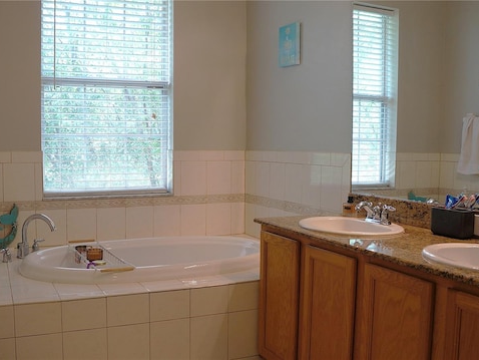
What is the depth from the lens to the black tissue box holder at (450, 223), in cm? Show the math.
Edges: (430, 220), (474, 225)
True size across the line of sight: about 18.0 cm
Size in pixels = sqrt((474 - 430)^2 + (225 - 220)^2) = 44 px
Focal length: about 540 px
Distance from the camera = focal length * true size / size in pixels = 540 * 18.0 / 44 = 220.9 cm
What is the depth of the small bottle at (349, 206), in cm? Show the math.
Edges: (349, 194), (349, 216)
True size across the line of sight: about 11.3 cm
Size in pixels = 216 - 194 = 22 px
Distance from the camera = focal length * true size / size in pixels = 540 * 11.3 / 22 = 277.4 cm
